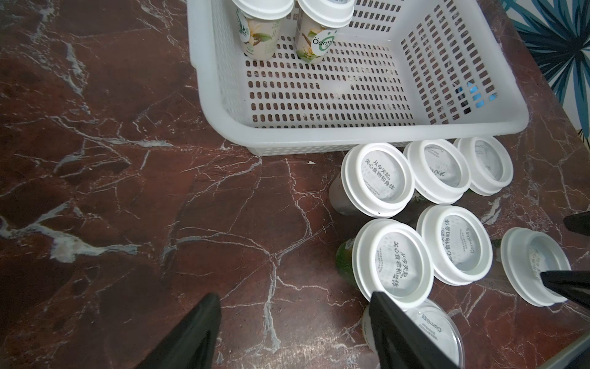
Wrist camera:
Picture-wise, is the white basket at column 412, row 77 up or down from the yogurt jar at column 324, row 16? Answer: Down.
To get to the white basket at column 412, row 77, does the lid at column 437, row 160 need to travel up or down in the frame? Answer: Up.
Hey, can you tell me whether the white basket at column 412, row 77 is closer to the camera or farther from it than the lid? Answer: Farther.
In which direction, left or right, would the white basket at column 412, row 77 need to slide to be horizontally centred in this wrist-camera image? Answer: Left.
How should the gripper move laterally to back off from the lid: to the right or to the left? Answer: Left.
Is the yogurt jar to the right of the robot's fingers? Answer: Yes.
